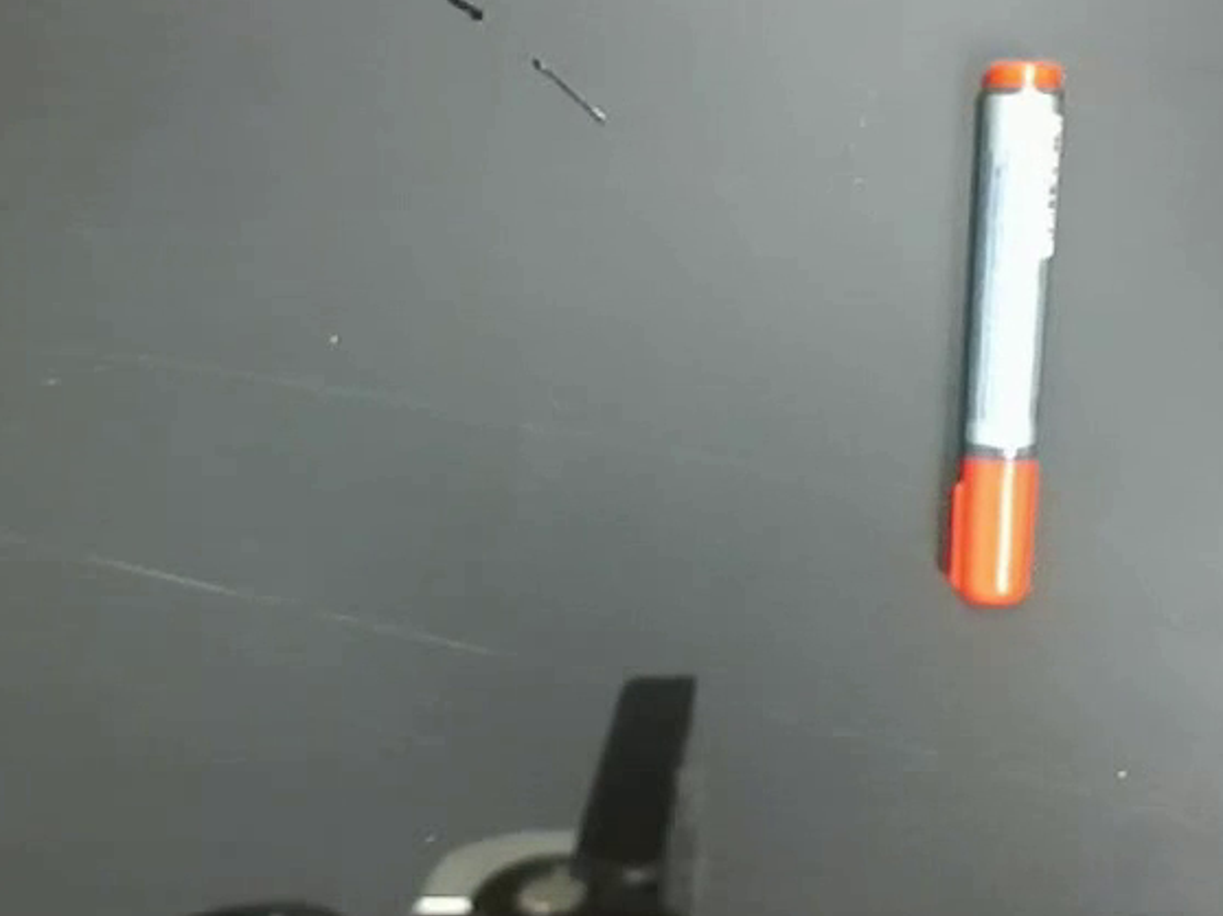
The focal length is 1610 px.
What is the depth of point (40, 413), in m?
0.41
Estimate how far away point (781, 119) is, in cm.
39.6
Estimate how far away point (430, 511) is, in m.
0.41
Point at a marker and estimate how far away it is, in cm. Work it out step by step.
Location: (1022, 90)
Edge pixels: (987, 603), (1025, 61)
Size in the image = sqrt((1025 - 987)^2 + (603 - 61)^2) = 543 px
Actual size ≈ 13.2 cm
Distance = focal length * actual size / size in the image = 1610 * 13.2 / 543 = 39.1 cm
